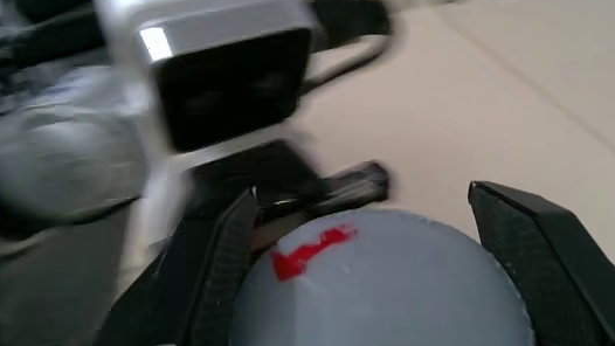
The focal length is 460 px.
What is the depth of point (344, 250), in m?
0.08
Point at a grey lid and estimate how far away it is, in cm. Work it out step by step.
Position in the image: (394, 337)
Opposite edges: (233, 326), (530, 326)
Span in pixels = 530 - 233 = 297 px
Real span ≈ 4.6 cm
Distance = focal length * real span / span in pixels = 460 * 4.6 / 297 = 7.1 cm
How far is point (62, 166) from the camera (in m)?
0.22
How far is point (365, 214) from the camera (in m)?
0.09
